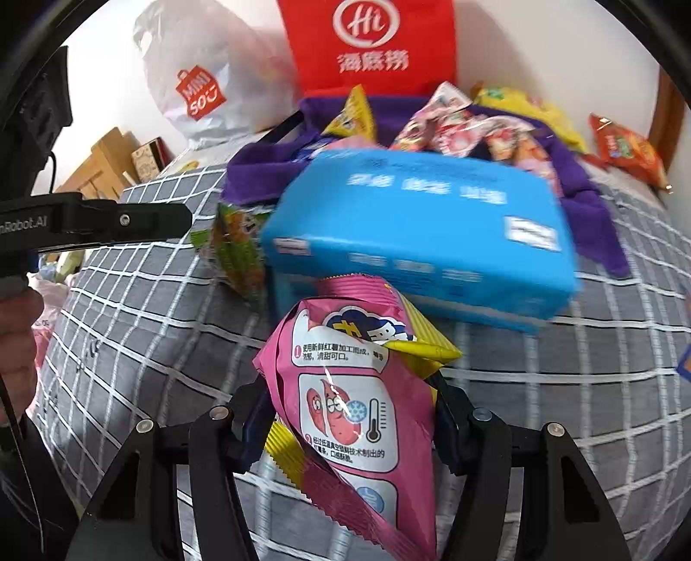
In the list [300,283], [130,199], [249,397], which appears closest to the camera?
[249,397]

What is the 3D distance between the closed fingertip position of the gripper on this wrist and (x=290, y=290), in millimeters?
67

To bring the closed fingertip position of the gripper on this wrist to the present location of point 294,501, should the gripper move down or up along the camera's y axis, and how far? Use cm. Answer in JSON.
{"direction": "down", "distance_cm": 6.1}

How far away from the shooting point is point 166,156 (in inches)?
23.74

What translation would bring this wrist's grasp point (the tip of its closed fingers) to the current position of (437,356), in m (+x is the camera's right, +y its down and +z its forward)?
(0.029, -0.014, -0.040)

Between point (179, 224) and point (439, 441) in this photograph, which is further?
point (179, 224)

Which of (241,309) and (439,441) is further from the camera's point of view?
(241,309)

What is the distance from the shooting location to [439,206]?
0.365 ft

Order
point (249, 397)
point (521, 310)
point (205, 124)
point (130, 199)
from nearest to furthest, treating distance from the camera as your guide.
point (249, 397) → point (521, 310) → point (130, 199) → point (205, 124)

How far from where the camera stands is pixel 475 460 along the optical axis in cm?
5.7

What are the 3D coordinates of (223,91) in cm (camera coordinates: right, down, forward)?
(-19.0, -30.3, 27.9)

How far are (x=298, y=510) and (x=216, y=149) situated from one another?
0.473 metres

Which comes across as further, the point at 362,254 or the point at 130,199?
the point at 130,199

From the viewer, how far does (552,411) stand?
10.3 centimetres

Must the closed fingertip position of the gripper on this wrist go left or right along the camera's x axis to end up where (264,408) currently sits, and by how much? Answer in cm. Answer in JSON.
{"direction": "left", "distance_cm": 3.1}

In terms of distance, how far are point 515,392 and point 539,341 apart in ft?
0.115

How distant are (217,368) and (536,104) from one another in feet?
1.618

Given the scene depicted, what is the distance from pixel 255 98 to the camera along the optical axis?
30.7 centimetres

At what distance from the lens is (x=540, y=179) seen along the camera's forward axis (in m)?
0.118

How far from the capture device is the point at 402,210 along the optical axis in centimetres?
11.4

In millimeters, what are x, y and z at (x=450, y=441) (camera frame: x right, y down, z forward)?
(31, 46, 69)

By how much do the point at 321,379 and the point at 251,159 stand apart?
245mm

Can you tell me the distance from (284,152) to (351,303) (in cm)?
24.5

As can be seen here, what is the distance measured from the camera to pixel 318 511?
0.298ft

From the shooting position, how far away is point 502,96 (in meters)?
0.249

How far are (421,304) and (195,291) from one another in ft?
0.539

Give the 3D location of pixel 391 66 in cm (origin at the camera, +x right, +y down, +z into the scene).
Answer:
(5.3, -29.8, 25.2)
